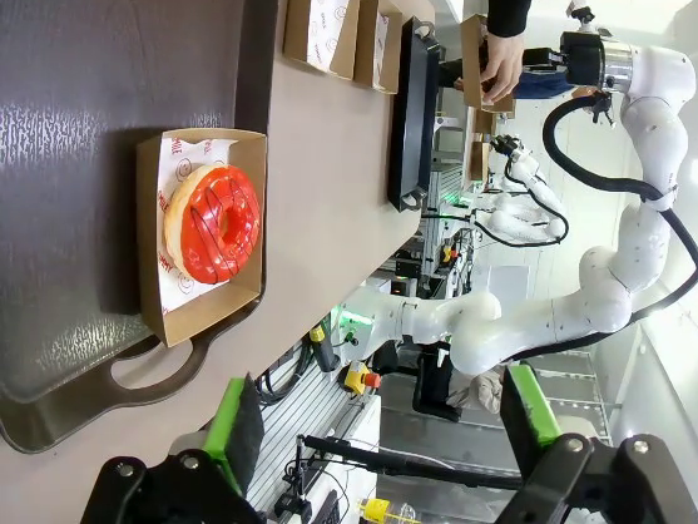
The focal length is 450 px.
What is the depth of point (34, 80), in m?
0.181
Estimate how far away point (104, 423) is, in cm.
25.4
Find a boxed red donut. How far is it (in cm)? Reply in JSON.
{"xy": [213, 166], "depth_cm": 32.3}
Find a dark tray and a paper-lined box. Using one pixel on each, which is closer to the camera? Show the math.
Dark tray: pixel (424, 109), depth ≈ 100.0 cm
Paper-lined box: pixel (310, 10), depth ≈ 41.8 cm
Depths: 41.8 < 100.0
Answer: paper-lined box
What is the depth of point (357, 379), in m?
1.197
